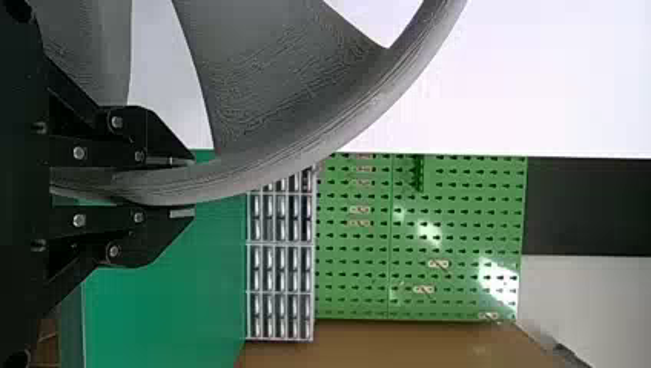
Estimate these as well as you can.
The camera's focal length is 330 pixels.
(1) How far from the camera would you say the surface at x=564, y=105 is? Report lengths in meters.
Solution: ~0.340 m
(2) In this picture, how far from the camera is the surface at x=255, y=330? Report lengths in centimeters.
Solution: ~109.8 cm
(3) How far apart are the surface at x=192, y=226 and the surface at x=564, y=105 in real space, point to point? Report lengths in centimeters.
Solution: ~63.9 cm
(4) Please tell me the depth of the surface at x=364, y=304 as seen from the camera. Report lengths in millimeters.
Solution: ~1254 mm
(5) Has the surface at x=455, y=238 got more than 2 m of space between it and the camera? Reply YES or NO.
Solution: NO
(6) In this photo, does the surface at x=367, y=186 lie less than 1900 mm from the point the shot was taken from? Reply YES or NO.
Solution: YES
